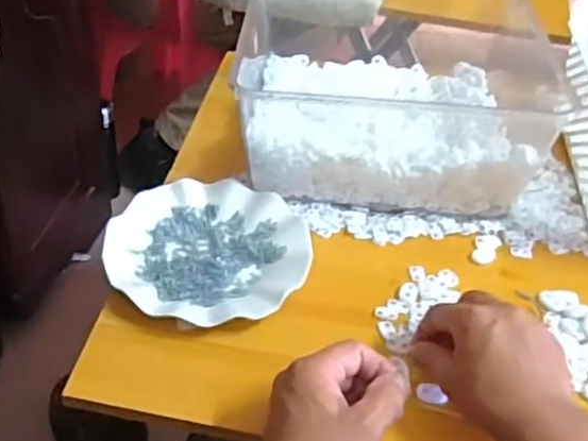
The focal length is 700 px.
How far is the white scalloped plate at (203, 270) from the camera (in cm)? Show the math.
Opposite edges: (101, 256), (313, 256)
Actual span ≈ 19.5 cm
Span in the image = 313 − 101 = 212 px
Distance = focal length × actual span / span in the image = 700 × 19.5 / 212 = 64.4 cm
